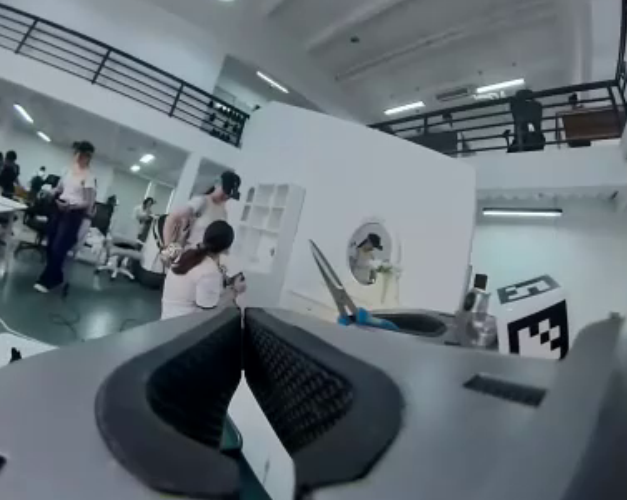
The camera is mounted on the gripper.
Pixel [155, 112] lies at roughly 3.20 m from the camera.
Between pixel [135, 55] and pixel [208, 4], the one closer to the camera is pixel [135, 55].
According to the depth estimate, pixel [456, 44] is 4.49 m from the camera.
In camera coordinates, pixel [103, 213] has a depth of 2.76 m.
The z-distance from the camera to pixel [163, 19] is 2.88 m.
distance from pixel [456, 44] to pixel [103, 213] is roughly 7.91 m
